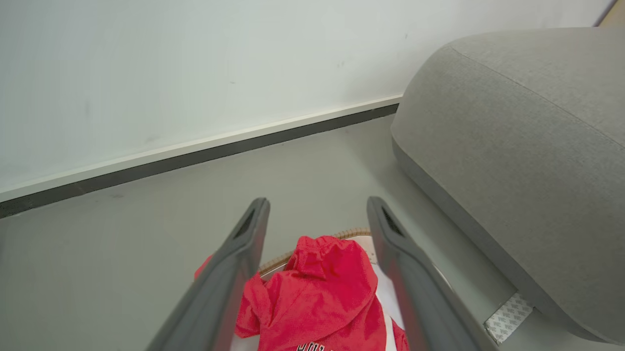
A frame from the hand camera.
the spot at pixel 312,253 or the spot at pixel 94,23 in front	The spot at pixel 312,253.
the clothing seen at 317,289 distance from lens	0.280 metres.
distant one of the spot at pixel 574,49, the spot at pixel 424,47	The spot at pixel 424,47.
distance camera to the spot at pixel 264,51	0.532 metres.
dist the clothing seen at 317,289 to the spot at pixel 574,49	0.576 metres.
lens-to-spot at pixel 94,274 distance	0.432 metres.
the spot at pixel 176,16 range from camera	0.423 metres.
